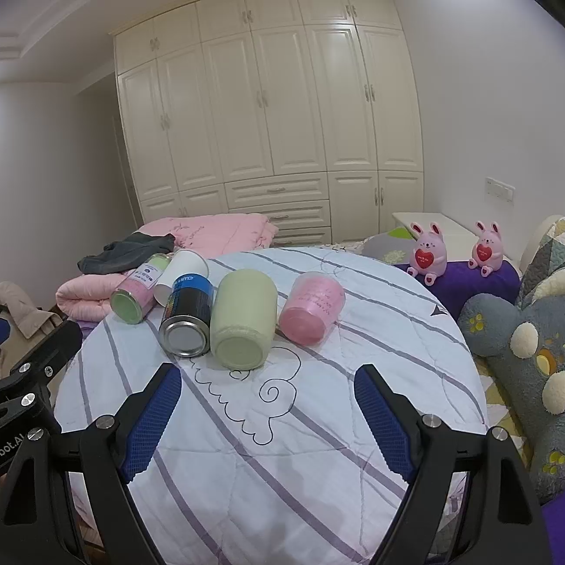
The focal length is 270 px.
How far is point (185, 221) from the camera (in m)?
1.524
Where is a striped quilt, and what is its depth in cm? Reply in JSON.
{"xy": [267, 467], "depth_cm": 18.0}
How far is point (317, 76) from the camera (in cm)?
141.6
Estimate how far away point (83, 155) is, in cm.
231.6
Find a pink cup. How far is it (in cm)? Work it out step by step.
Position in the image: (315, 300)
Edges: (295, 342), (328, 275)
Size in pixels = √((328 - 295)² + (342 - 275)²) = 75 px
Physical size ≈ 8.7 cm
Distance from the camera = focal length × physical size / size in pixels = 270 × 8.7 / 75 = 31.3 cm
